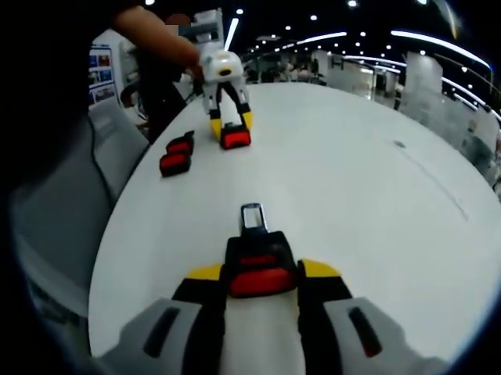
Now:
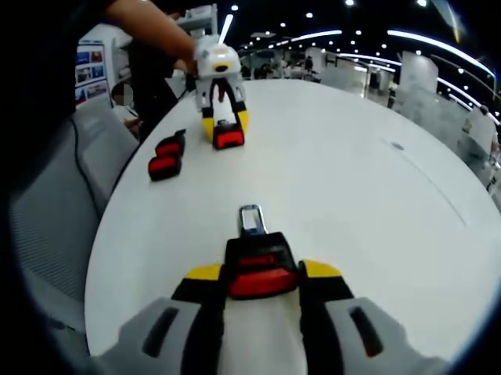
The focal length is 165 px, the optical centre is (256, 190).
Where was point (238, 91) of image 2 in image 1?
[242, 94]
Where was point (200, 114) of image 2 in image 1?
[208, 116]
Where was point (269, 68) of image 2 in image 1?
[276, 71]
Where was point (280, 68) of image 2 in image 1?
[287, 71]
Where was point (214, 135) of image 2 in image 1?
[222, 135]
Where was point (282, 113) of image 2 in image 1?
[287, 115]
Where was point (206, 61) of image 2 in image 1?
[210, 66]
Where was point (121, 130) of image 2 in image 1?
[132, 130]
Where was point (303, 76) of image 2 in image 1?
[309, 80]
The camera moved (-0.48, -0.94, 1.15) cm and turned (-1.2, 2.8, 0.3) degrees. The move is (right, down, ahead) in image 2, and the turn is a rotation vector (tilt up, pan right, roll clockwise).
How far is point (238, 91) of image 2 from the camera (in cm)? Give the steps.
In image 1: (242, 94)
Lens distortion: too large to triangulate
Depth by eye ≈ 27.8 cm
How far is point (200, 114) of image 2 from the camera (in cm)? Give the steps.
In image 1: (208, 116)
Lens distortion: too large to triangulate
Depth by eye ≈ 48.6 cm
